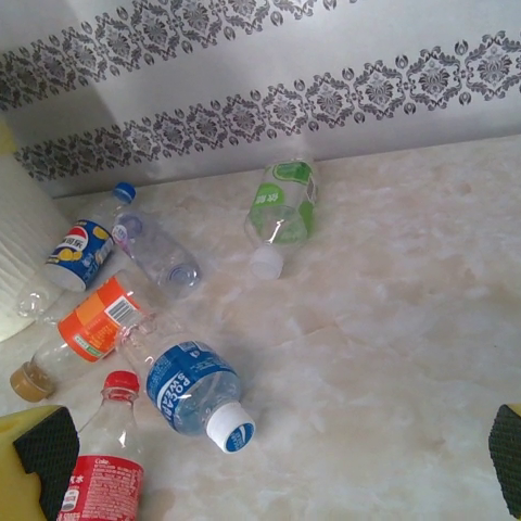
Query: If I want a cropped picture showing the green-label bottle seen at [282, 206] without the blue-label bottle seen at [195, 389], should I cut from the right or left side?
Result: left
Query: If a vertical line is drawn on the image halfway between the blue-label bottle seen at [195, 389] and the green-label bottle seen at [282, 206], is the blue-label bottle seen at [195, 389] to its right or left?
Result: left
